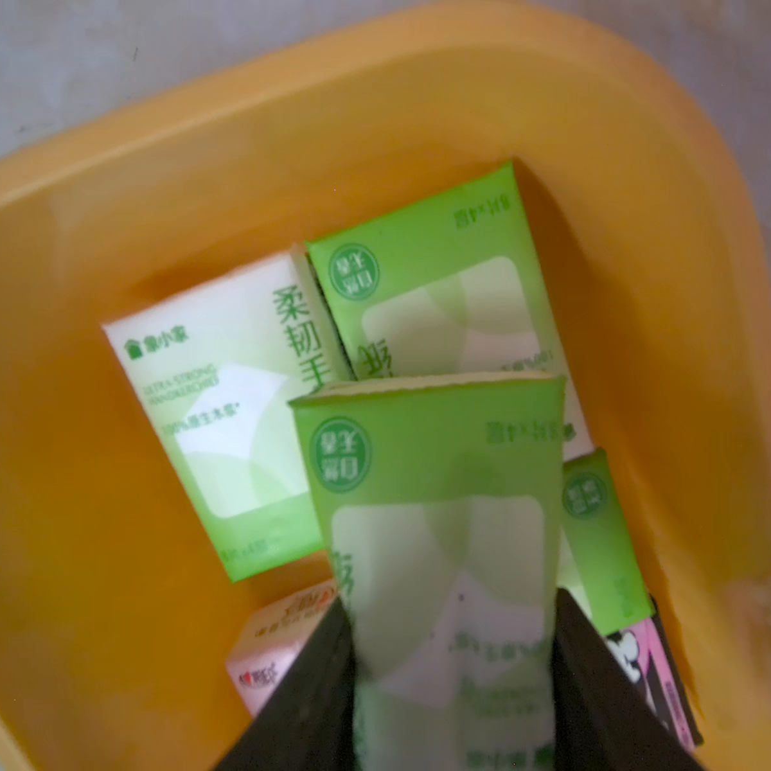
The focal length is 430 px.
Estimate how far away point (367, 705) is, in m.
0.077
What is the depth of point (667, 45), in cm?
12.5
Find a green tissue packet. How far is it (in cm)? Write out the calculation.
Location: (236, 346)
Endpoints: (201, 284), (313, 550)
Size in pixels = √((313 - 201)² + (550 - 284)²) = 289 px
Real size ≈ 6.9 cm
Distance from the camera = focal length · real size / size in pixels = 430 · 6.9 / 289 = 10.3 cm
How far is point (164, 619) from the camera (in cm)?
11.9
